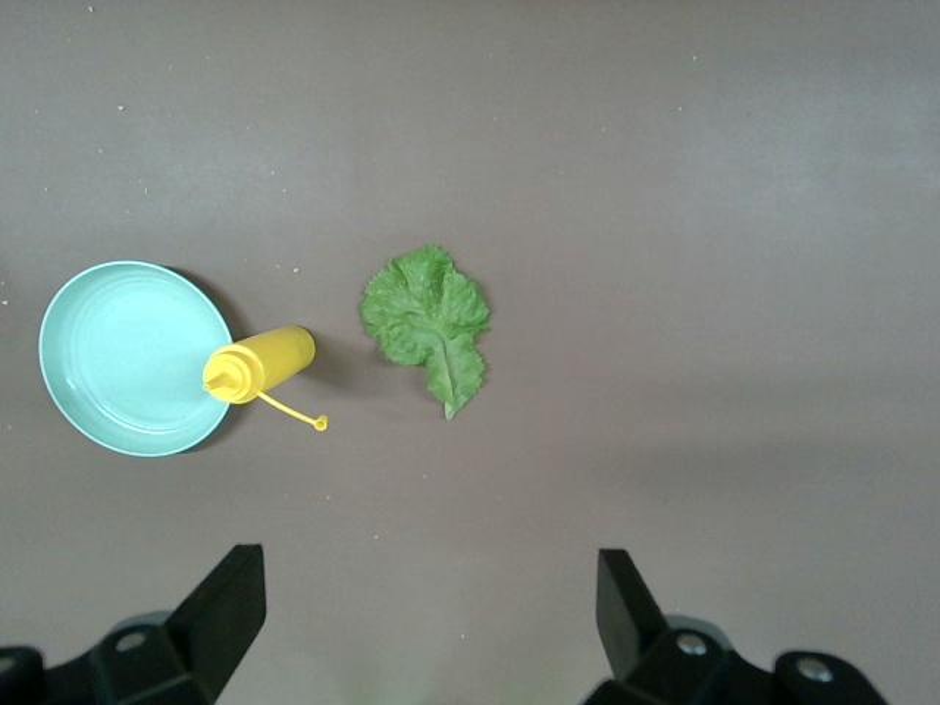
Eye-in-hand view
Prompt: Give a pixel on the crinkled green lettuce leaf, and its distance along the optical axis in centimetres.
Response: (429,325), 55.8 centimetres

Prompt: How far to the side of the end effector does the yellow squeeze bottle located at (262,363) lie? Reply in plain English.
Response: I need to move sideways to line up with the yellow squeeze bottle located at (262,363), and the move is 15.2 centimetres to the left.

